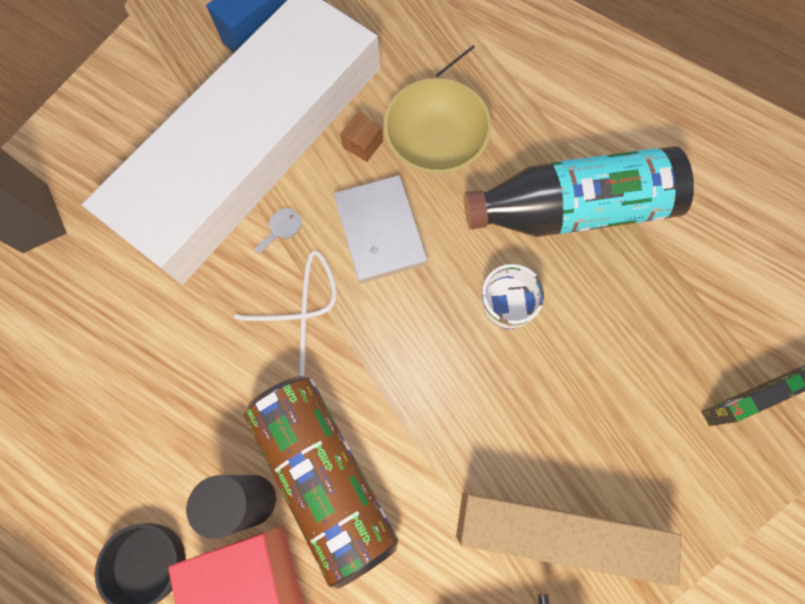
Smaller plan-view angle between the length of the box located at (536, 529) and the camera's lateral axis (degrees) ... 11 deg
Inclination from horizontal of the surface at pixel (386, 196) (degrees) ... 0 deg
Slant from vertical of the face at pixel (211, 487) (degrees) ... 90 deg
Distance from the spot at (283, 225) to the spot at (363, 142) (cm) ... 9.4 cm
